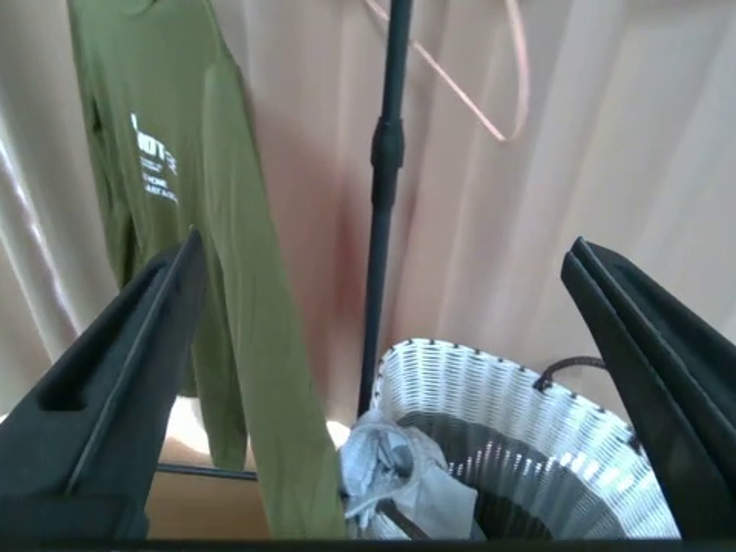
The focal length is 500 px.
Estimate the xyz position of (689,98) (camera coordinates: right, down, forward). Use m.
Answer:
(0.391, -0.216, 0.611)

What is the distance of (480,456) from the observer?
2.790 ft

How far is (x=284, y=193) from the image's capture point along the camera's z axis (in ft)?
2.437

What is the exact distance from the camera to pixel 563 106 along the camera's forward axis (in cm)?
62.5

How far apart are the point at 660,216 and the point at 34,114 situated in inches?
34.18

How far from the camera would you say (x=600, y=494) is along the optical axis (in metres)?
0.700

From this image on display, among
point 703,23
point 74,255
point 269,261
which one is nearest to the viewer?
point 269,261

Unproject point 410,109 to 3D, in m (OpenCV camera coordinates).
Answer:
(0.056, -0.220, 0.660)

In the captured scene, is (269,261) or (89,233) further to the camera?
(89,233)

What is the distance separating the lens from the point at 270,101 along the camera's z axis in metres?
0.648

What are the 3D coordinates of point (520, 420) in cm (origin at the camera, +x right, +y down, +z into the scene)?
(23.7, 22.6, 77.6)

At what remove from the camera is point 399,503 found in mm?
525

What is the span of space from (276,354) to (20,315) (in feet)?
2.337

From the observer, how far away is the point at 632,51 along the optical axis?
590 mm

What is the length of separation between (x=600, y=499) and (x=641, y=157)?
47.5 centimetres

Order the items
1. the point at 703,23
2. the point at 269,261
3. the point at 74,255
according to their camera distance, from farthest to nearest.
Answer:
the point at 74,255
the point at 703,23
the point at 269,261

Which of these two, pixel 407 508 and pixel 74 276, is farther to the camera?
pixel 74 276

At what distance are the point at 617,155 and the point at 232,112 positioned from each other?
0.526m

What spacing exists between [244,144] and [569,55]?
42.4 cm

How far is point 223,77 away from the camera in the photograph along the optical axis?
364 millimetres

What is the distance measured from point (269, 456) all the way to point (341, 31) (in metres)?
0.494

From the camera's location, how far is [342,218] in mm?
764

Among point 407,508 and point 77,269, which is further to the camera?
point 77,269
